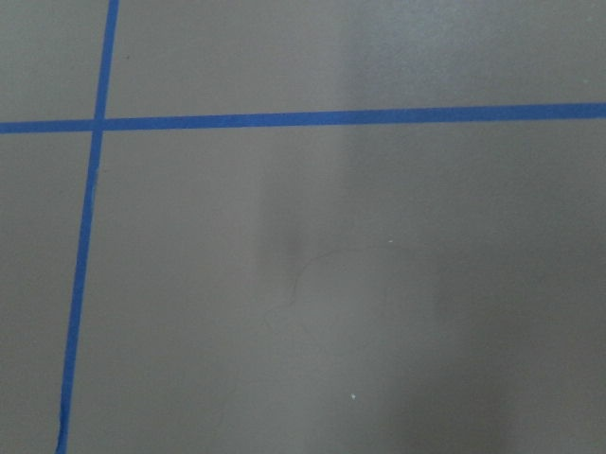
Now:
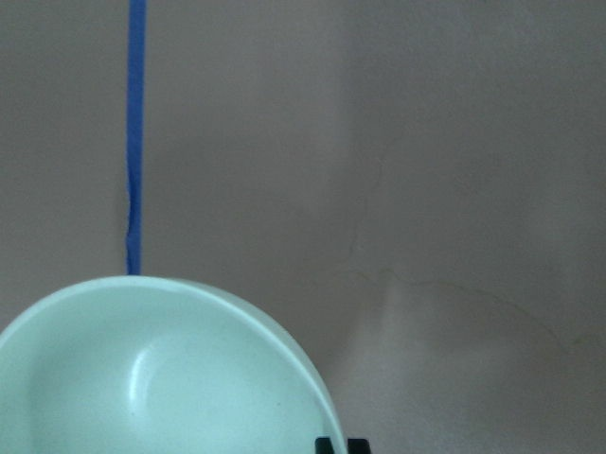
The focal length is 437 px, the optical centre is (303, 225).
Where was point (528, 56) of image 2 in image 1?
[303, 348]
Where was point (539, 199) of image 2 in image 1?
[316, 436]
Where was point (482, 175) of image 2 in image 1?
[283, 420]
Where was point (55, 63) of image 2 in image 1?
[22, 328]
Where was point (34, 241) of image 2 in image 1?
out of view
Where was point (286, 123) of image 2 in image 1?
[168, 379]
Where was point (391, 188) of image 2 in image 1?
[232, 426]
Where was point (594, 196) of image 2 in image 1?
[345, 436]
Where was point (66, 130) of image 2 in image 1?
[24, 373]
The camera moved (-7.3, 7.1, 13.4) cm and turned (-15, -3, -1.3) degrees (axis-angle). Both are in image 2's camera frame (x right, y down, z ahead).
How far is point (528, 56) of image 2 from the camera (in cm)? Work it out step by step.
In image 1: (303, 348)
Lens distortion: small
Without the rotation = (303, 348) rotated by (15, 3, 1.3) degrees = (324, 231)
Disparity in x = 324 - 528 = -204 px
Pixels from centre = 324 - 303 = 21 px
Depth = (focal length * move right - pixels from centre * move ahead) / disparity = (437 * (-7.3) - 21 * 13.4) / (-204) = (-3190.1 - 281.4) / (-204) = -3471.5 / (-204) = 17.0 cm
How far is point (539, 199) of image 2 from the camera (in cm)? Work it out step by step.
In image 1: (316, 436)
Lens distortion: small
Without the rotation = (316, 436) rotated by (15, 3, 1.3) degrees = (334, 309)
Disparity in x = 334 - 539 = -205 px
Pixels from centre = 334 - 303 = 31 px
Depth = (focal length * move right - pixels from centre * move ahead) / disparity = (437 * (-7.3) - 31 * 13.4) / (-205) = (-3190.1 - 415.4) / (-205) = -3605.5 / (-205) = 17.6 cm
